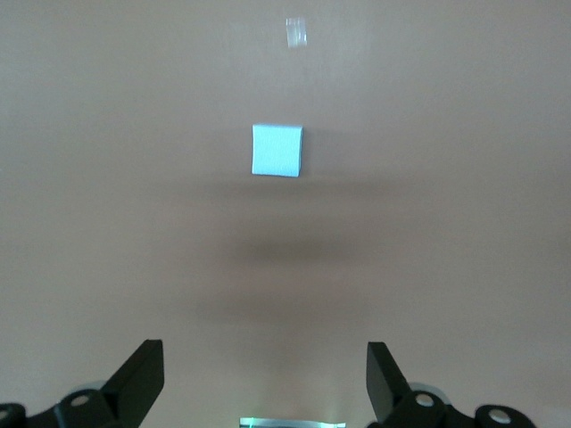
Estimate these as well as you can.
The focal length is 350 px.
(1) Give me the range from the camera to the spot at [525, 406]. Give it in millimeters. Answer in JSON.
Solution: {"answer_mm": 585}
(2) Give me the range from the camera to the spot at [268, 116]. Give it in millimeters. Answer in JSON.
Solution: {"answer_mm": 466}
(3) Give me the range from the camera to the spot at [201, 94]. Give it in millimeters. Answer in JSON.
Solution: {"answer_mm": 462}
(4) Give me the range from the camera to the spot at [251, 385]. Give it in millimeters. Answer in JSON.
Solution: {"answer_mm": 604}
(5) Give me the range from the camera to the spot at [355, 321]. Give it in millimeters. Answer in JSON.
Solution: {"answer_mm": 554}
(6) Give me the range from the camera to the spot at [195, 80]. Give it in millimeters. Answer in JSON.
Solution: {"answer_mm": 457}
